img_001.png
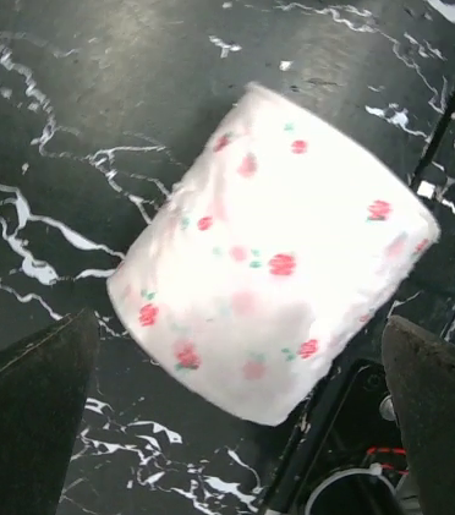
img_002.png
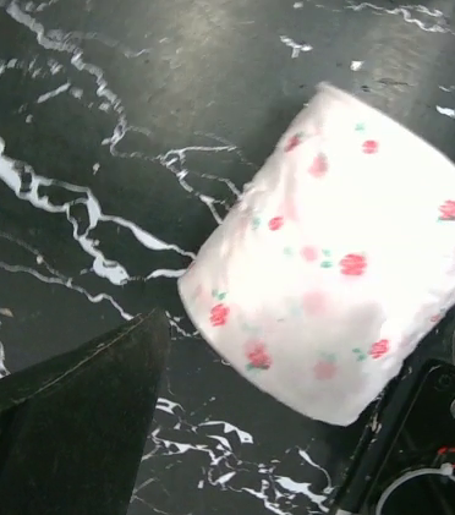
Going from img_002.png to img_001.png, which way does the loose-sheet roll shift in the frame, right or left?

Left

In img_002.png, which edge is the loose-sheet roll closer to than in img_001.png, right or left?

Right

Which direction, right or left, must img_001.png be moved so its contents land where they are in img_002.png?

Right

